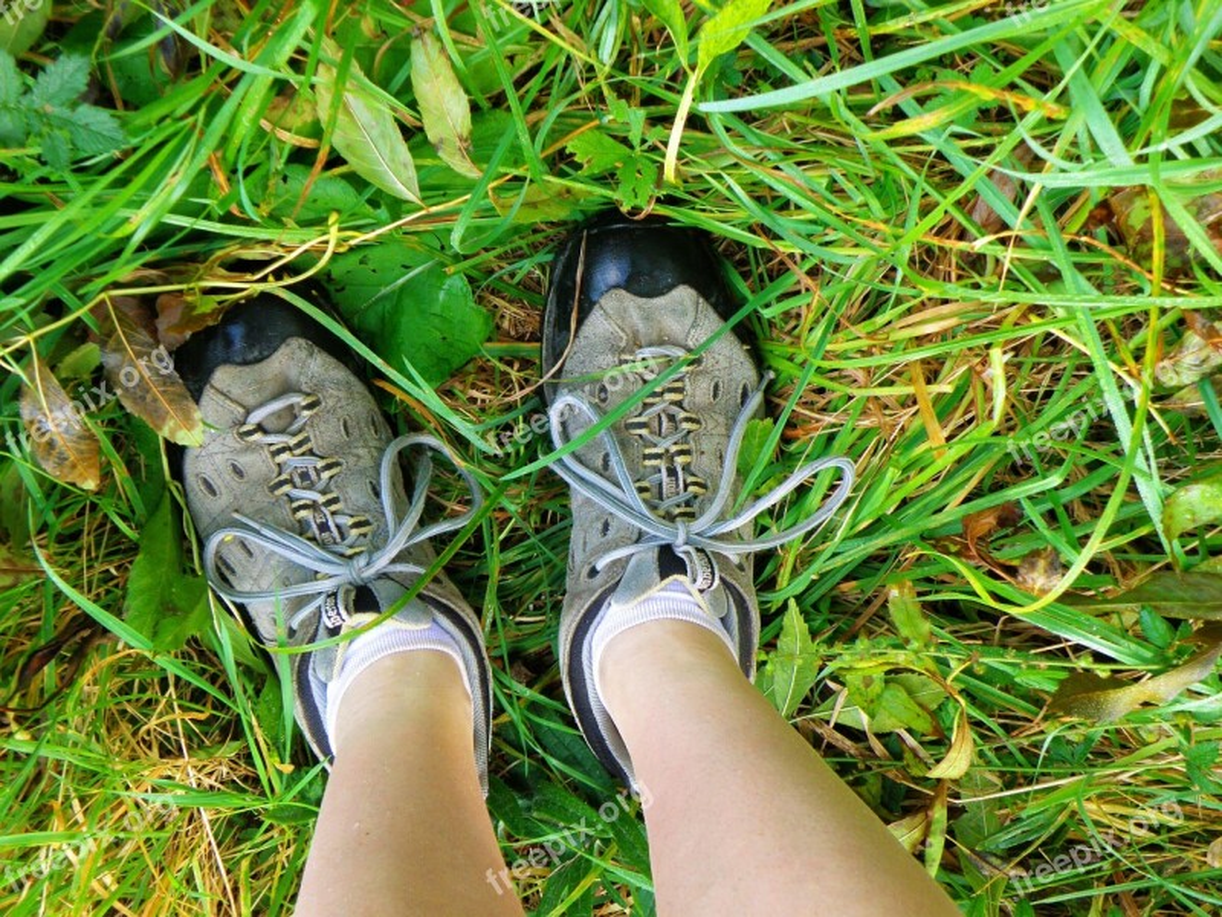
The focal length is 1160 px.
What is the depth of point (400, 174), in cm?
47.2
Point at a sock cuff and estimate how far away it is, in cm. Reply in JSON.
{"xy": [384, 648], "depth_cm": 51.7}
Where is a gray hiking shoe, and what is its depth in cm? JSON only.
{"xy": [654, 443], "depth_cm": 57.5}
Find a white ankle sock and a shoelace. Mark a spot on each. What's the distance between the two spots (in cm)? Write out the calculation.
White ankle sock: at (628, 619), depth ≈ 52.0 cm
Shoelace: at (711, 517), depth ≈ 53.8 cm
Offset in the image plane ≈ 5.9 cm
Depth offset = 53.8 - 52.0 = 1.8 cm
Distance = √(offset in the image plane² + depth offset²) = √(5.9² + 1.8²) = 6.2 cm
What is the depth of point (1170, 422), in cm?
53.0
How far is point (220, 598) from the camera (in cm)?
56.2
